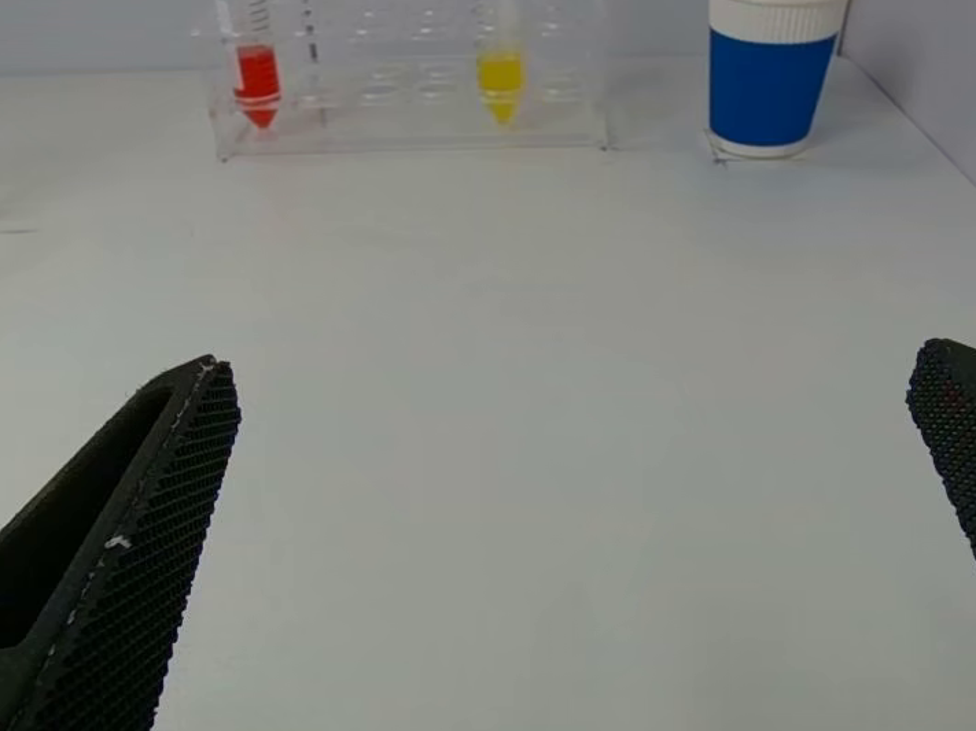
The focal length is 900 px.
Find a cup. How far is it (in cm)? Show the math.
Position in the image: (769, 43)
Edges: (710, 61), (829, 61)
Span in the image = 829 − 710 = 119 px
True span ≈ 6.4 cm
Depth = focal length × true span / span in the image = 900 × 6.4 / 119 = 48.4 cm
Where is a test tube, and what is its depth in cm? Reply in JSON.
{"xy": [501, 70], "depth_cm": 51.7}
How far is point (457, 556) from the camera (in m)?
0.29
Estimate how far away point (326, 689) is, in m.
0.25
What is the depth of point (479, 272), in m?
0.43
